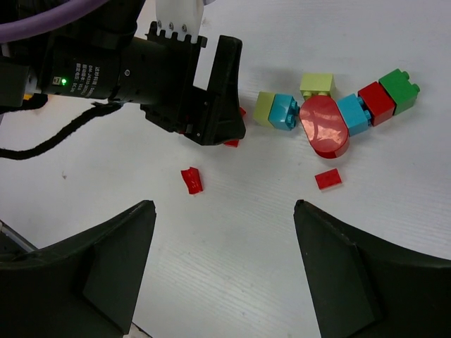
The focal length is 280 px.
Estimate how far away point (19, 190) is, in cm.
55.3
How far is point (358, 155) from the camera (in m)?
0.29
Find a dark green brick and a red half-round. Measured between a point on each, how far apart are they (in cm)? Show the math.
Dark green brick: pixel (403, 91), depth: about 25.3 cm
Red half-round: pixel (326, 129), depth: about 27.7 cm
Gap in the image plane: about 7.0 cm
Depth gap = 27.7 - 25.3 = 2.4 cm
Straight-line distance = sqrt(gap in the image plane^2 + depth gap^2) = sqrt(7.0^2 + 2.4^2) = 7.4 cm
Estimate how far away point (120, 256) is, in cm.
10.4
